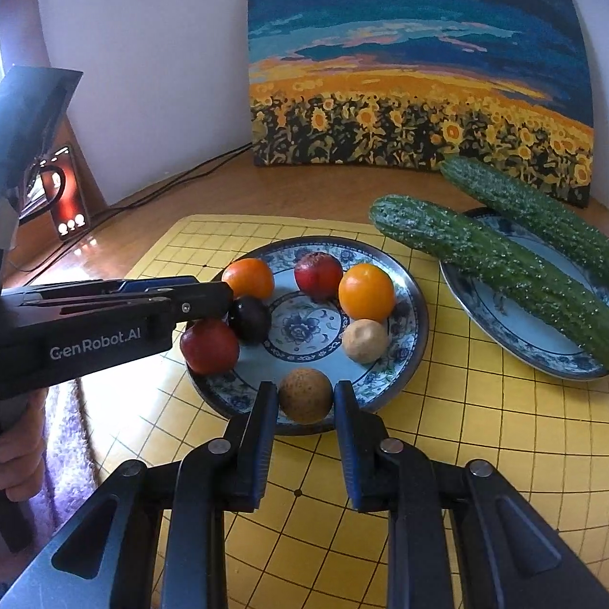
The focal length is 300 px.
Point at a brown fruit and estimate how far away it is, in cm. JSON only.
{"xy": [305, 396], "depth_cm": 11.7}
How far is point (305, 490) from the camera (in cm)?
12.3
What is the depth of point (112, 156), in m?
0.38
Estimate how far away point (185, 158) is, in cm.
43.6
